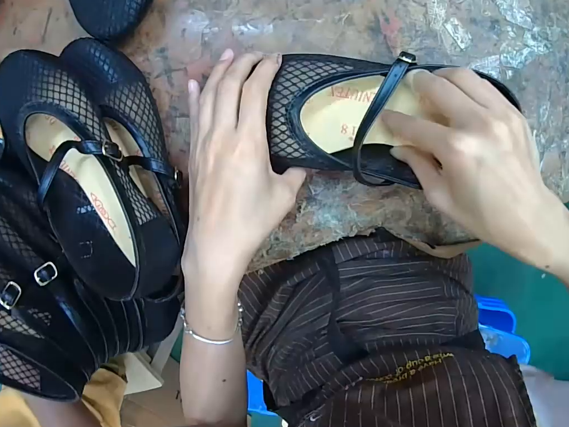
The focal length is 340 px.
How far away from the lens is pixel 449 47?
0.24 m

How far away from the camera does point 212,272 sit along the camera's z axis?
0.775 ft

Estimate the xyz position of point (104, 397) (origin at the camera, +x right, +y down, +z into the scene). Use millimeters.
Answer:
(-349, 338, 513)

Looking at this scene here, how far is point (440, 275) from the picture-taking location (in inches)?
14.70

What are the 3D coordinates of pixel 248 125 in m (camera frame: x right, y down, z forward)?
(-0.024, -0.058, 0.219)

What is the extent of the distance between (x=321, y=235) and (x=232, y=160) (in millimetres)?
131

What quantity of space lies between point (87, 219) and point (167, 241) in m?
0.08

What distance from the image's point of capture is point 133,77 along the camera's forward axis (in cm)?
24.6

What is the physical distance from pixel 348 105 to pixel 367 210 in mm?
100

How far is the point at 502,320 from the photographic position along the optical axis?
991 mm

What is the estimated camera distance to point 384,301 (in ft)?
1.14

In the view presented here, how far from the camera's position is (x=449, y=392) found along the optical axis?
0.645 ft

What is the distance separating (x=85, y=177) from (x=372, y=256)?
0.32 meters

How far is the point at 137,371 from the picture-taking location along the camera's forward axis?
2.152 feet

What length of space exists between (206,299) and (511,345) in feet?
3.63

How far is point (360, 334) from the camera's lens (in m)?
0.33

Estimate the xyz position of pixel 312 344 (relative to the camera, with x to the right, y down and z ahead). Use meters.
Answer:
(0.030, 0.144, 0.359)

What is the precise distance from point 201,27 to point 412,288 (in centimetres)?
34.3
